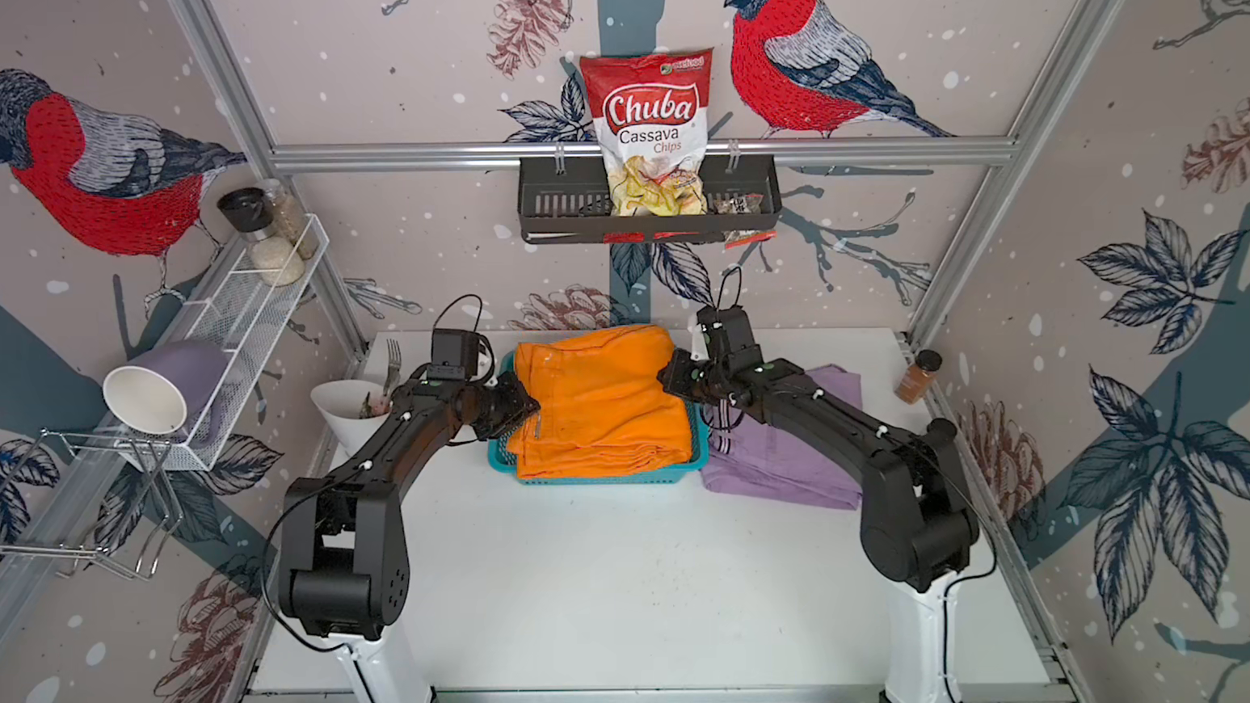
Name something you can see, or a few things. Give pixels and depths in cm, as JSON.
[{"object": "metal wire mug holder", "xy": [82, 498], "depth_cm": 59.2}, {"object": "brown spice bottle", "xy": [912, 387], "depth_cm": 109.3}, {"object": "black lidded jar", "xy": [248, 209], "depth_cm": 79.4}, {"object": "red cassava chips bag", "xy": [649, 108], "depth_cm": 81.5}, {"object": "lilac mug on rack", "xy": [166, 389], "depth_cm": 61.7}]
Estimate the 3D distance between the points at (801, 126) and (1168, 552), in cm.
77.0
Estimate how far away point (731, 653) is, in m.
0.843
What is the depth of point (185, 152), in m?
0.805
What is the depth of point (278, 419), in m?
1.015
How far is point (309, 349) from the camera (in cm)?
112.9
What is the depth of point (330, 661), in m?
0.553
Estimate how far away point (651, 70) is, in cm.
80.6
